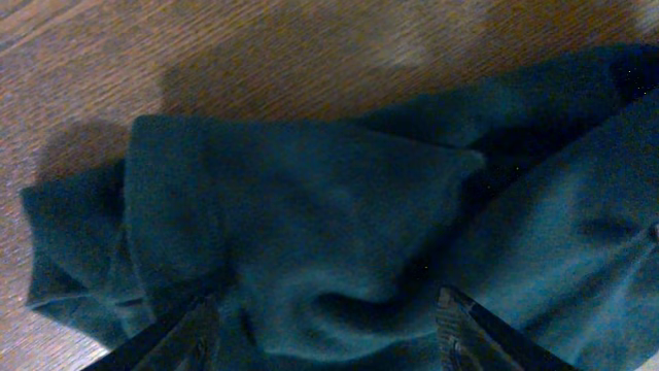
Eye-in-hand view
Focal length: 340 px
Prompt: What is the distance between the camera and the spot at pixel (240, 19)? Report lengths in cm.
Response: 11.0 centimeters

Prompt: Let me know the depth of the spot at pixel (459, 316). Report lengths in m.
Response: 0.080 meters

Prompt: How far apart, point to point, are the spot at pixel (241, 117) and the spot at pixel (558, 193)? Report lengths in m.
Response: 0.114 meters

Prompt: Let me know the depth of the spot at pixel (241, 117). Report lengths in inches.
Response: 4.6 inches

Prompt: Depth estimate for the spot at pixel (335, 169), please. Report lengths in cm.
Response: 10.4 centimeters

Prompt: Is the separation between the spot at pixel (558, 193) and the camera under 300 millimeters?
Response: yes

